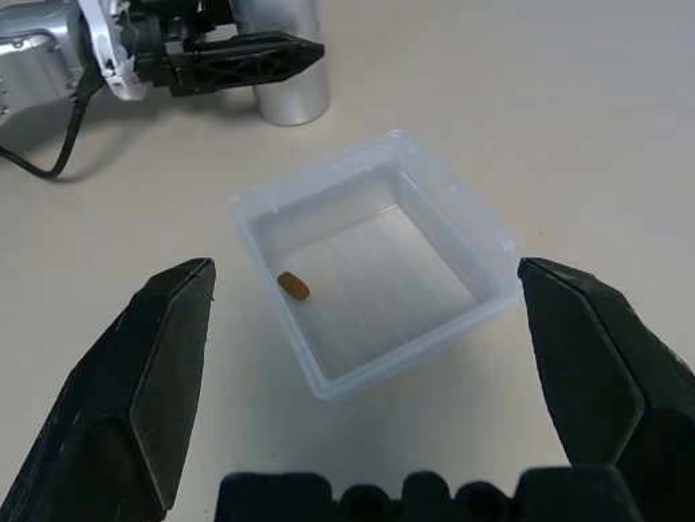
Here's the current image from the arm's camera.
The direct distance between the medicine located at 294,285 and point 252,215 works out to 0.05 m.
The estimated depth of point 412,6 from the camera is 0.50 m.
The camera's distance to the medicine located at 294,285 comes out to 0.30 m.
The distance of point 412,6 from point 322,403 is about 0.40 m.
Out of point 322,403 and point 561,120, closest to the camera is point 322,403.
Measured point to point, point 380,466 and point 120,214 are 0.24 m apart.
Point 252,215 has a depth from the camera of 0.30 m.
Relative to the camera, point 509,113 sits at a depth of 0.38 m.
